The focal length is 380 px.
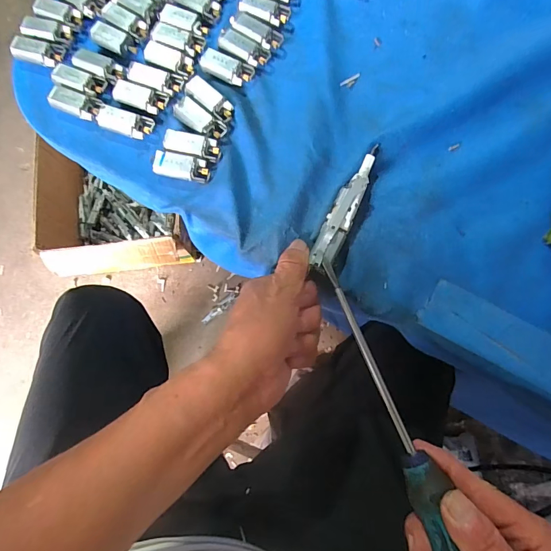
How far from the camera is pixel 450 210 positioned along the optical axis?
31.4cm

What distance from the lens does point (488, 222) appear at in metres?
0.310

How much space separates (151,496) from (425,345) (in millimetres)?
221

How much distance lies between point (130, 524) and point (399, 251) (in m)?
0.260

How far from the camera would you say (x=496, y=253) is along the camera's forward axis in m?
0.304

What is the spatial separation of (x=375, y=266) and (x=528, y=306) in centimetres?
12.1

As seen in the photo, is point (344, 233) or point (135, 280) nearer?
point (344, 233)

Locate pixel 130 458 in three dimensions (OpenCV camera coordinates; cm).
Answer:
(-8.1, 10.3, 21.4)

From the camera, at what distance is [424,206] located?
31.4 cm

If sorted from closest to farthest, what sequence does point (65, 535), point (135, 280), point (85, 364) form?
point (65, 535), point (85, 364), point (135, 280)

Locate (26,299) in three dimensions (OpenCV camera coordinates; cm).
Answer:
(-62.5, 6.0, 95.8)

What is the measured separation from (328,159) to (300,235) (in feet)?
0.228

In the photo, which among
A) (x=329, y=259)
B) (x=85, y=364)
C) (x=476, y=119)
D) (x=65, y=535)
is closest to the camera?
(x=65, y=535)

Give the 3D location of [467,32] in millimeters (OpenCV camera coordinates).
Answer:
(175, -222, 348)

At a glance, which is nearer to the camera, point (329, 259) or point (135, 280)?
point (329, 259)

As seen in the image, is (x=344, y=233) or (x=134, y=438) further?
(x=344, y=233)

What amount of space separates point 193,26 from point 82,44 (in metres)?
0.105

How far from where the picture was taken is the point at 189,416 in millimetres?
223

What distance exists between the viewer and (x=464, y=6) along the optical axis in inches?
13.95

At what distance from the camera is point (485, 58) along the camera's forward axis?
338 millimetres

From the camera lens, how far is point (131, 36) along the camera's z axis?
0.344 m

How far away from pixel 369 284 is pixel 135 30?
0.308 metres

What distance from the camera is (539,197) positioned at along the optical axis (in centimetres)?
31.4
